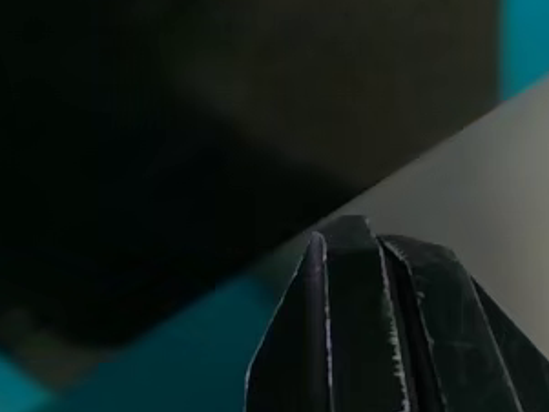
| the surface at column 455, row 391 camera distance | 6 centimetres |
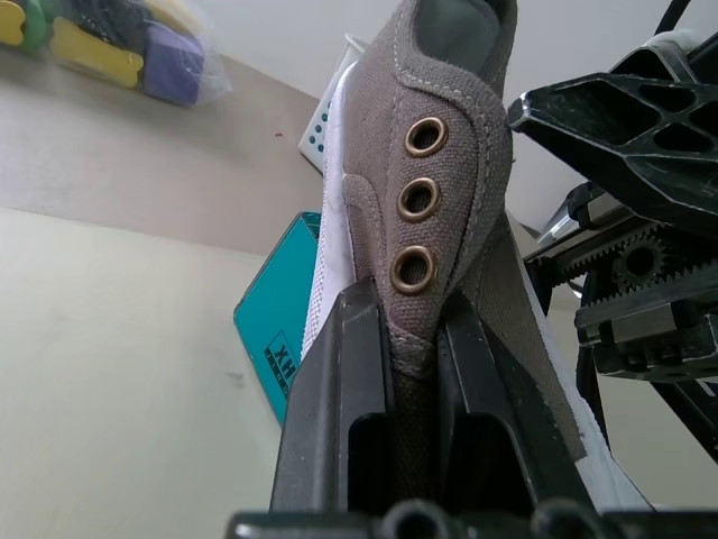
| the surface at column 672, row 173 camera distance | 8 centimetres |
